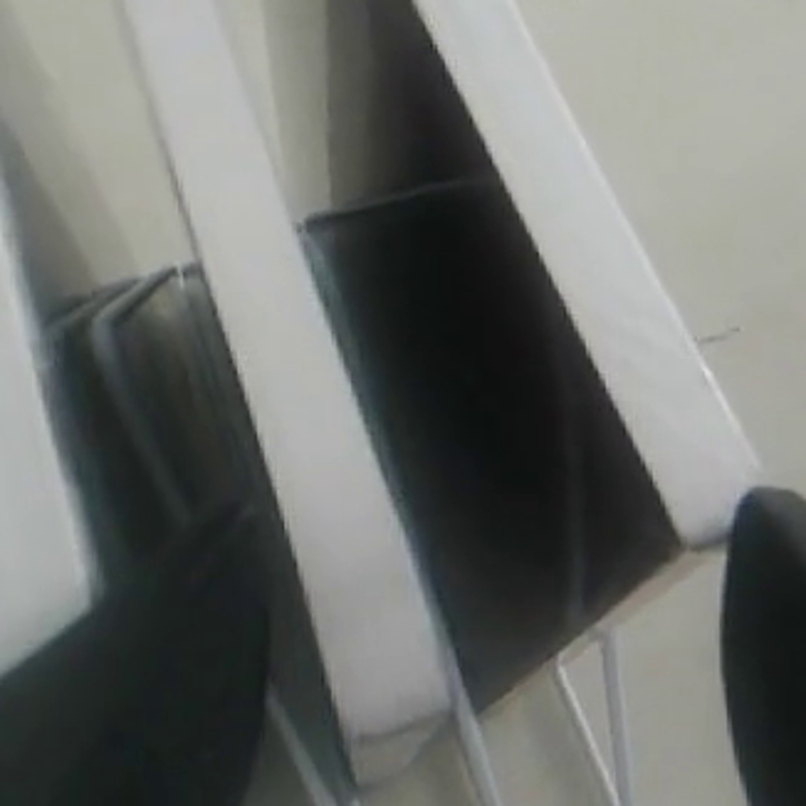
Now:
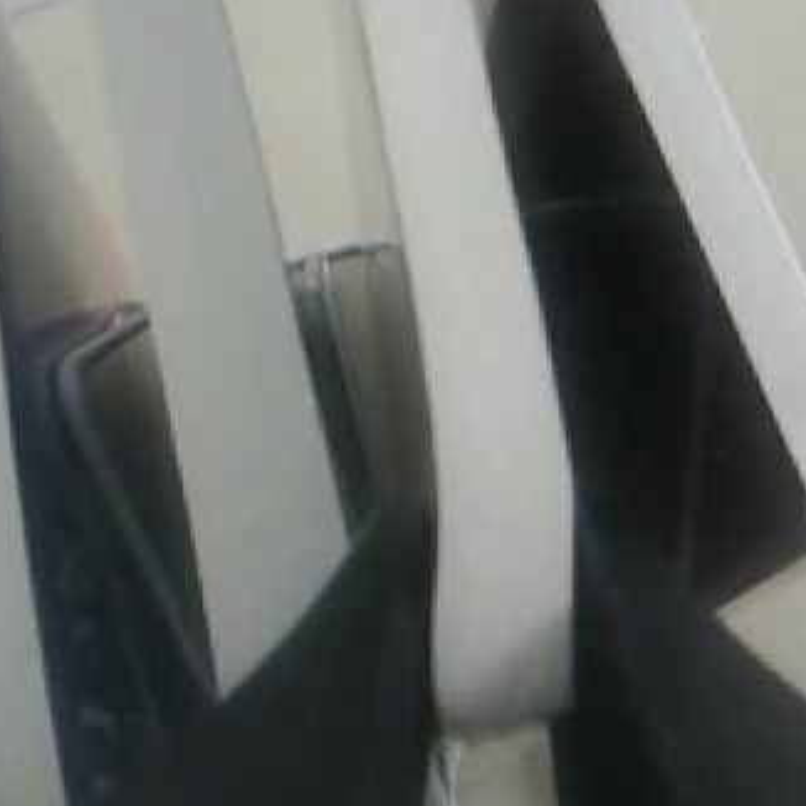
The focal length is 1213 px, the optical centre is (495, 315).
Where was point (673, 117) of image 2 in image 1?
[488, 87]
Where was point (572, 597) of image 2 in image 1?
on the gripper
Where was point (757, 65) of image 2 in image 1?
[627, 34]
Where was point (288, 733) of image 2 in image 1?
on the gripper
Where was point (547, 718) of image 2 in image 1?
on the gripper
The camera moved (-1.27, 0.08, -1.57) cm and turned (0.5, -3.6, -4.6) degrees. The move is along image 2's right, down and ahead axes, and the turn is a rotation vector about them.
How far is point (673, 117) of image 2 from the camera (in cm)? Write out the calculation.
Same point in image 1: (488, 87)
Lens distortion: small
Without the rotation = (488, 87) rotated by (-0.5, 3.6, 4.6) degrees = (582, 101)
Parallax in x = 582 - 673 = -91 px
Pixels from centre = 582 - 495 = 87 px
Depth = (focal length * move right - pixels from centre * move ahead) / parallax = (1213 * (-1.27) - 87 * (-1.57)) / (-91) = (-1540.51 - (-136.59)) / (-91) = -1403.92 / (-91) = 15.4 cm
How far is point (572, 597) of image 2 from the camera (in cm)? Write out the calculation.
Same point in image 1: it moves with the camera, so can't triangulate
Depth: about 10.2 cm
